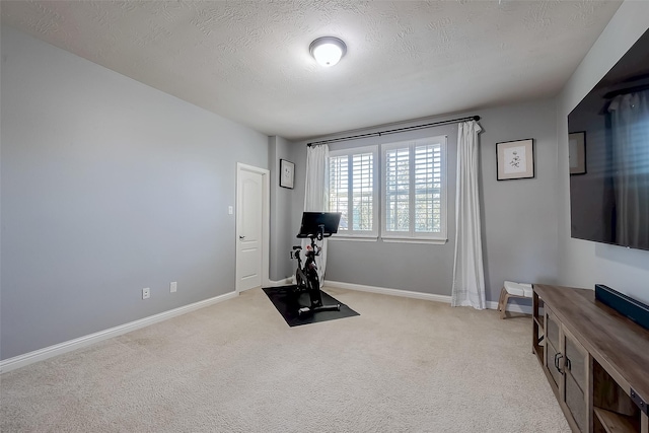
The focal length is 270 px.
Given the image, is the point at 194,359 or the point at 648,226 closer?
the point at 648,226

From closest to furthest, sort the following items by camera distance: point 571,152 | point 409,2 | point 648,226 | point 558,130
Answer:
point 648,226, point 409,2, point 571,152, point 558,130

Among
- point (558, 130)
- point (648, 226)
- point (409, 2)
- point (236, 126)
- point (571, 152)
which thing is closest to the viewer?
point (648, 226)

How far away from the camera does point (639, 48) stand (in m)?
1.39

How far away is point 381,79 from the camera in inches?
110

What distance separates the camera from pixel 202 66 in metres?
2.58

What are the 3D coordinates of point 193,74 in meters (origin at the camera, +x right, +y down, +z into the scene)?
(-1.33, -1.44, 2.73)

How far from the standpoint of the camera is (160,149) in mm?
3113

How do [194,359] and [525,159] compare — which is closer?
[194,359]

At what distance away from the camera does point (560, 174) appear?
3.08 m

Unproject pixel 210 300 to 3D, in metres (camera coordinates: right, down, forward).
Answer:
(-1.56, 1.15, 3.70)

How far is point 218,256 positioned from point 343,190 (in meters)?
2.21

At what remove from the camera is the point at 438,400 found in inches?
69.4

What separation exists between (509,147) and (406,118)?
1374mm

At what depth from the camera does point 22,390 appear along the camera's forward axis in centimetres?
184

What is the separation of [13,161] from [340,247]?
379 cm

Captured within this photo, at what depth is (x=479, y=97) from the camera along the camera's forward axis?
3229 millimetres

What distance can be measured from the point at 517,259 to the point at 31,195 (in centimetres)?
499

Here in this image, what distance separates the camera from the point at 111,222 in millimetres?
2666

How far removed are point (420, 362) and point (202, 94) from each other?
359 cm

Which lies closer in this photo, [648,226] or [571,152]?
[648,226]

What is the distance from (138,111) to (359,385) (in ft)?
11.1

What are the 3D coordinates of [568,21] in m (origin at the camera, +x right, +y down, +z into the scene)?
(1.78, -1.42, 1.97)
